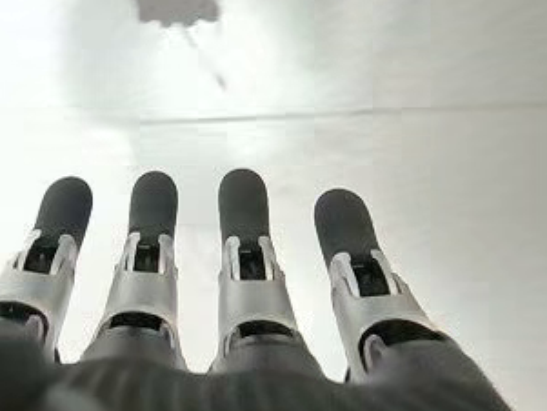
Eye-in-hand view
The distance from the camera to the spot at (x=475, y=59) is 59 cm.
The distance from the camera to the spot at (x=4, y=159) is 55 cm.
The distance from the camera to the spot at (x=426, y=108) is 60 cm.
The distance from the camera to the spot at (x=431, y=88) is 59 cm.
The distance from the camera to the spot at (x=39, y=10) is 52 cm.
